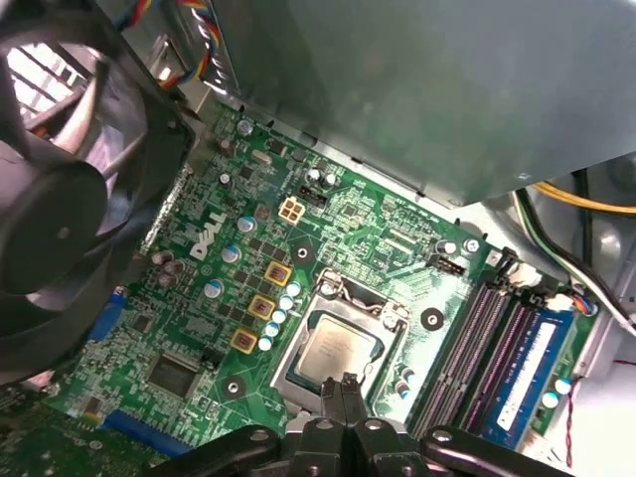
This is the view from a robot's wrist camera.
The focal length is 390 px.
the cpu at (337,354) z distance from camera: 19 cm
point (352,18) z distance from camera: 10 cm
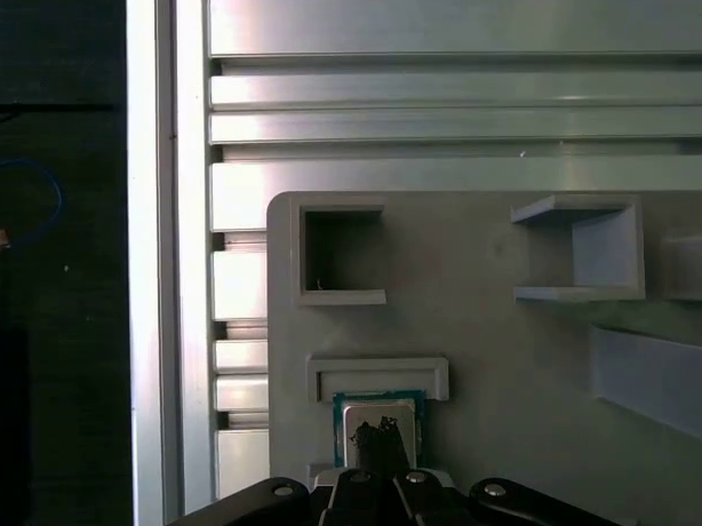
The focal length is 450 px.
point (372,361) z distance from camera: 19 cm
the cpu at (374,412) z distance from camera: 18 cm
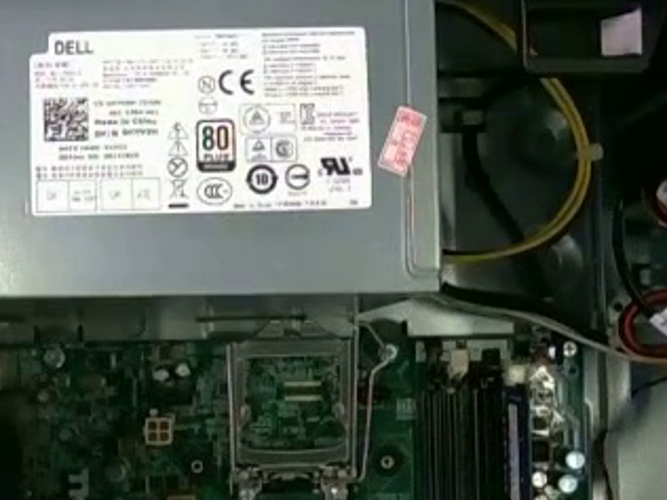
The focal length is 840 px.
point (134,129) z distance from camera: 19 cm
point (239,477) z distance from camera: 32 cm
